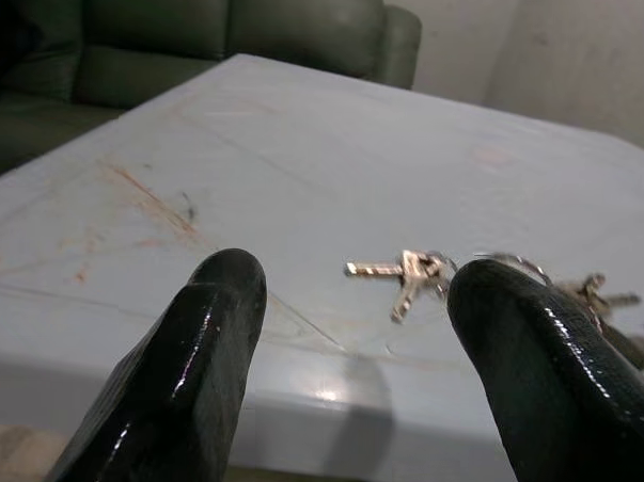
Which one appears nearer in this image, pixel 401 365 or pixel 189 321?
pixel 189 321

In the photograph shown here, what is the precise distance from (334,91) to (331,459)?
2.164 feet

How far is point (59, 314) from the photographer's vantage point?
17.4 cm

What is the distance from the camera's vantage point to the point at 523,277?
8.6cm

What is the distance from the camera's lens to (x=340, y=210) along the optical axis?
0.307 metres

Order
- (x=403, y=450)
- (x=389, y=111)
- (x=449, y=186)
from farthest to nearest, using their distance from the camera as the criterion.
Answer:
(x=389, y=111) → (x=449, y=186) → (x=403, y=450)

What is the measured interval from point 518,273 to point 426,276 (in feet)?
0.521

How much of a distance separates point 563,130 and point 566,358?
0.869 meters

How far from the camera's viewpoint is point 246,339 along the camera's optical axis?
0.088 m

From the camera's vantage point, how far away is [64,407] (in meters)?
0.168

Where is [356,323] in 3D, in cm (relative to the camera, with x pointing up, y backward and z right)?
(-3.8, -20.2, 1.6)

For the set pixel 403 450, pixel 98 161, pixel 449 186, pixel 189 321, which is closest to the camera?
pixel 189 321

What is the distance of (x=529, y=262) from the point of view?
0.284 meters

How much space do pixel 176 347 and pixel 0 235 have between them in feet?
0.642

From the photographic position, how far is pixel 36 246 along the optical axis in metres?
0.207

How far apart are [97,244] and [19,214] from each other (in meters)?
0.049

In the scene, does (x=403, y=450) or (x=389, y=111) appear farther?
(x=389, y=111)

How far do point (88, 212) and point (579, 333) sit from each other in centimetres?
24.3

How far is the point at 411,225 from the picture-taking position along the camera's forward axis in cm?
30.7

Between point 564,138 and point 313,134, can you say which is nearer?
point 313,134

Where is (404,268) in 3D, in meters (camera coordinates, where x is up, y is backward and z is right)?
(-0.015, -0.248, 0.047)

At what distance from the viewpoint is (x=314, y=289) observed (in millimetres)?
219

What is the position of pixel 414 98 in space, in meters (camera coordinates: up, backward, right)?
(0.263, -0.805, 0.172)
